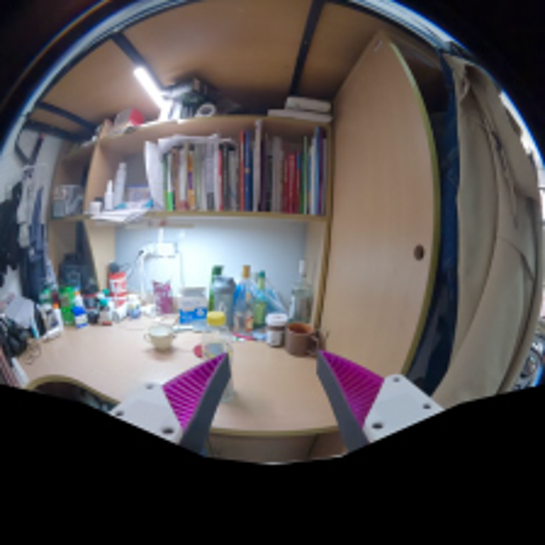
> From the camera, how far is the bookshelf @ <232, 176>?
approximately 696 mm
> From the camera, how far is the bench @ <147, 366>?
approximately 521 mm
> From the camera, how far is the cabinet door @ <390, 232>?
approximately 383 mm
